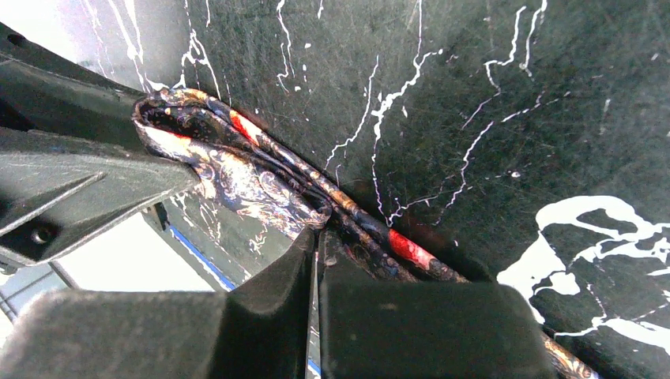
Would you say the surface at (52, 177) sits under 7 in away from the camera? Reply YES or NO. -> YES
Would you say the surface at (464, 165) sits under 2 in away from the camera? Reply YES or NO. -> NO
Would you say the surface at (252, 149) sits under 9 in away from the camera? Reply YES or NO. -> YES
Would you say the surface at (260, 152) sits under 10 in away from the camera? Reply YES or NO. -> YES
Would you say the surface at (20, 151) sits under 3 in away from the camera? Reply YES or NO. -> NO
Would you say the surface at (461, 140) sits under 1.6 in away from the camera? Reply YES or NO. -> NO
